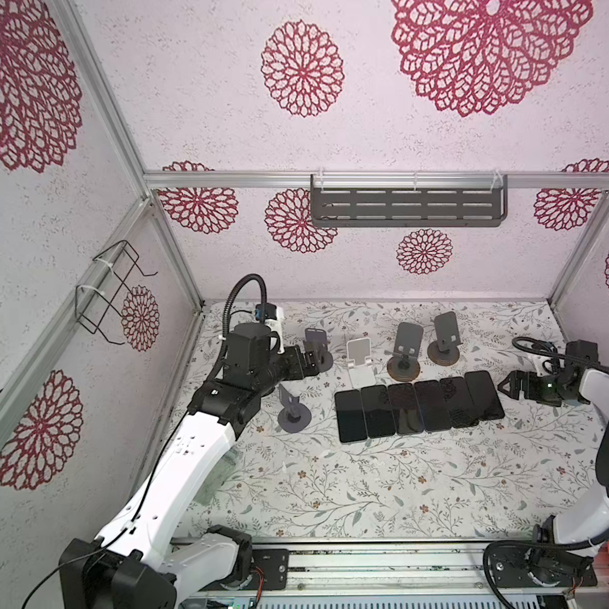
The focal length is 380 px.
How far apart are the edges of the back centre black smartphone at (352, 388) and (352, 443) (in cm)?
14.9
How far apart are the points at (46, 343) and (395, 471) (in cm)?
73.2
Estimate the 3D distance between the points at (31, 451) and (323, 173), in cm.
81.7
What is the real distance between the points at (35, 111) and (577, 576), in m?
1.258
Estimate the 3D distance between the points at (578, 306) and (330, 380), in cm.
80.8
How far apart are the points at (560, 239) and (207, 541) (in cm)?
116.0
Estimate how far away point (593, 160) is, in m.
0.935
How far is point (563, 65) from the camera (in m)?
0.779
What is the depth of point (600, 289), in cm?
106.7
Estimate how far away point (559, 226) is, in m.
1.083
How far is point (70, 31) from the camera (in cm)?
71.0
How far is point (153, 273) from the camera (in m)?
0.898
